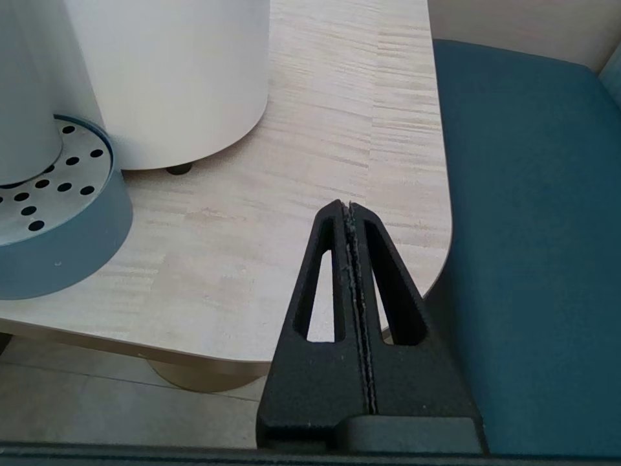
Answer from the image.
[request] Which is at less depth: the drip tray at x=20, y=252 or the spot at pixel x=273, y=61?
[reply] The drip tray at x=20, y=252
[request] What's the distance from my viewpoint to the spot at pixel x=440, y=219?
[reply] 30.4 centimetres
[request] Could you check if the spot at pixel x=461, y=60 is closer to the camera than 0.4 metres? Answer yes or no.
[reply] No
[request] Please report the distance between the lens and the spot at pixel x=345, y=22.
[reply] 51.4 centimetres
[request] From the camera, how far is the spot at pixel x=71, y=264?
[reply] 23.6 centimetres
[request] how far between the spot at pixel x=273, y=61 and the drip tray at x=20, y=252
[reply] 32.2 centimetres
